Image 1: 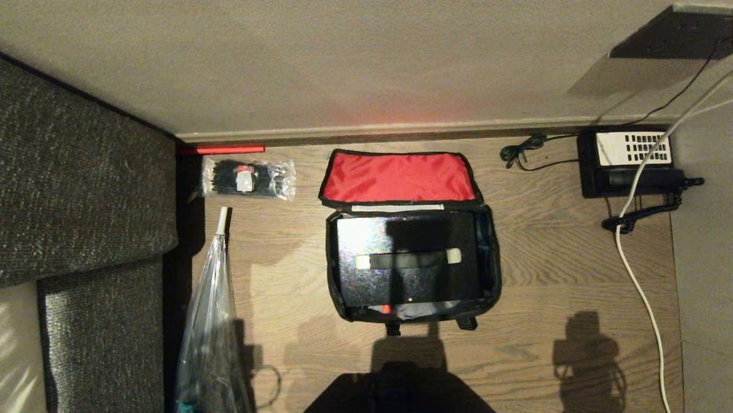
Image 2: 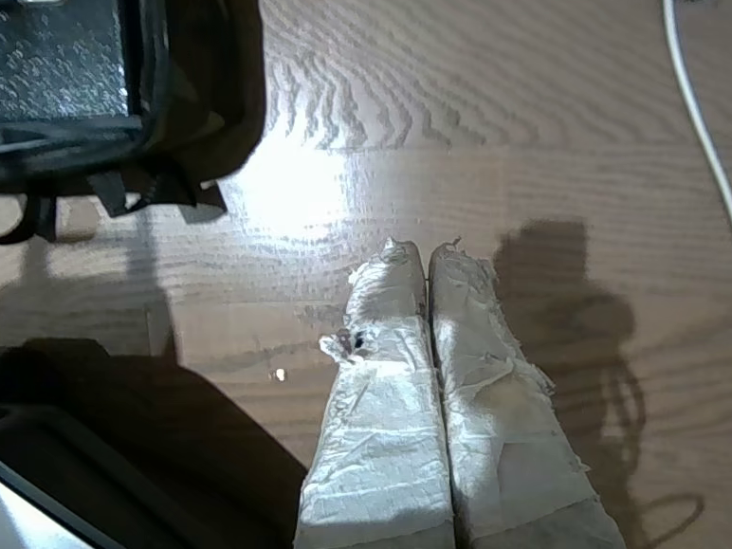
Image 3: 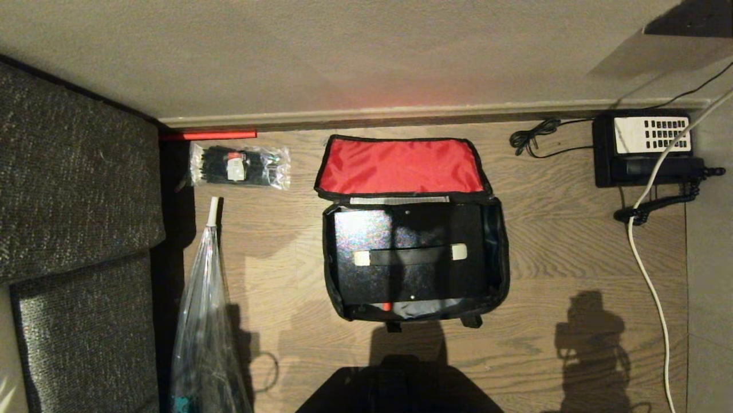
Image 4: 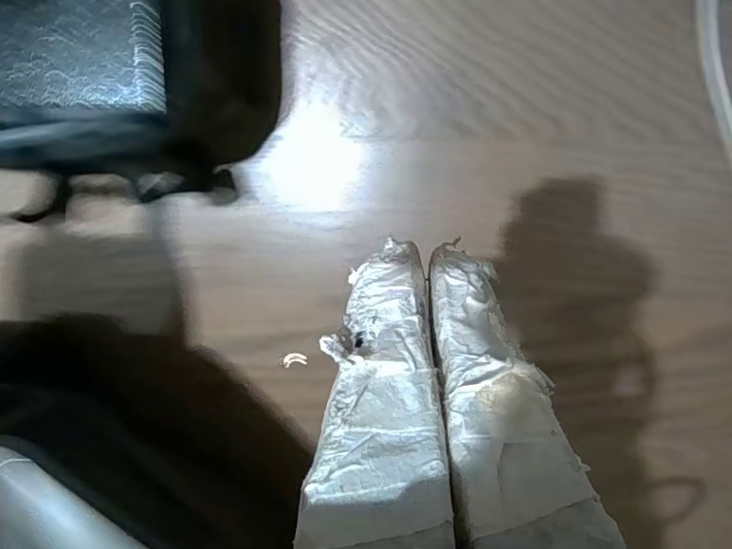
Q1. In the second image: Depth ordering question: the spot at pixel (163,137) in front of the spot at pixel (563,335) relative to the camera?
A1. yes

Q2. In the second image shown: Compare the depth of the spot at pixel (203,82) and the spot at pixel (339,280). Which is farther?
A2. The spot at pixel (339,280) is further away.

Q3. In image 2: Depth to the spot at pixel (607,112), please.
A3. Maybe 51.2 cm.

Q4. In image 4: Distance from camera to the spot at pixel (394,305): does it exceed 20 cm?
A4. no

